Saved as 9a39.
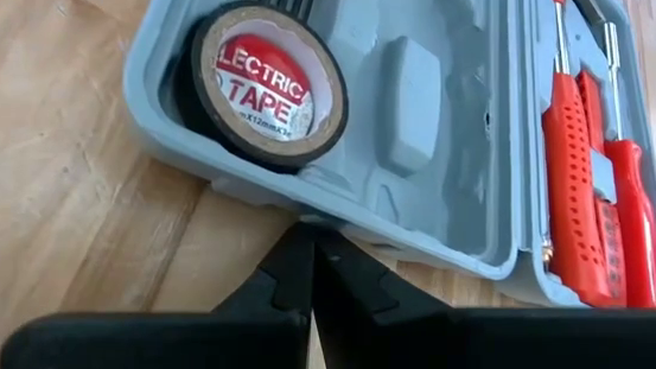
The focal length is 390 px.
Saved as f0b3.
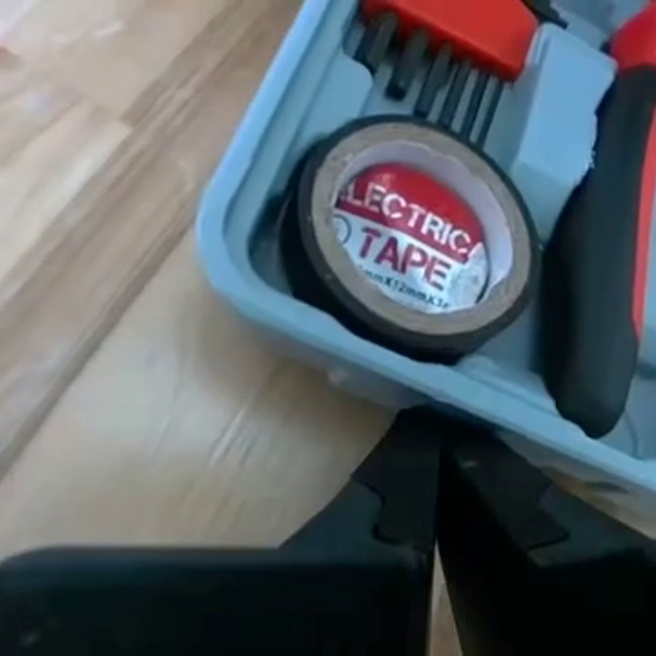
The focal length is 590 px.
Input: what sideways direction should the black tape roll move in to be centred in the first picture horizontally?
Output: Right
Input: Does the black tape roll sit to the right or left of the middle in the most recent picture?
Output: Right
